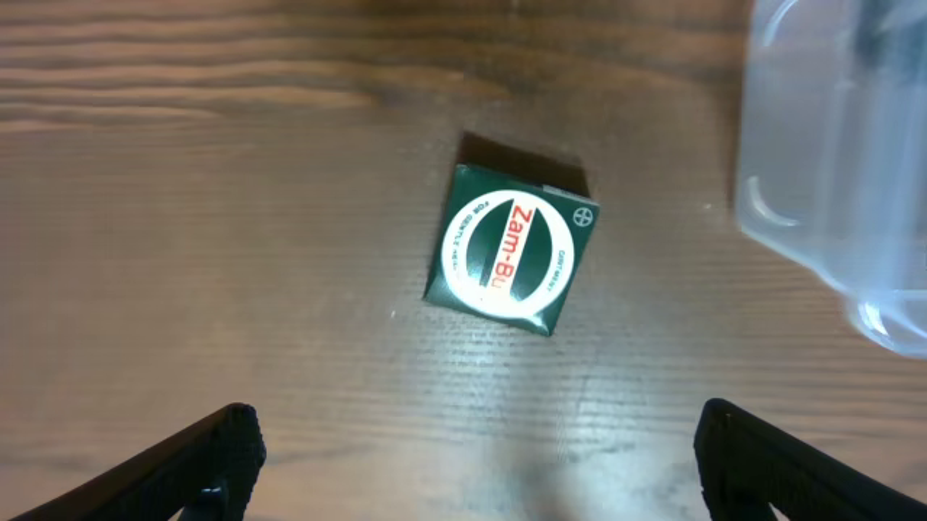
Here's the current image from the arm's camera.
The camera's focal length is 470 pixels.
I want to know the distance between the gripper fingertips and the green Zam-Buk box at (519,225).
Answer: approx. 114 millimetres
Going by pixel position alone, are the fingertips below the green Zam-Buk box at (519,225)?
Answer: yes
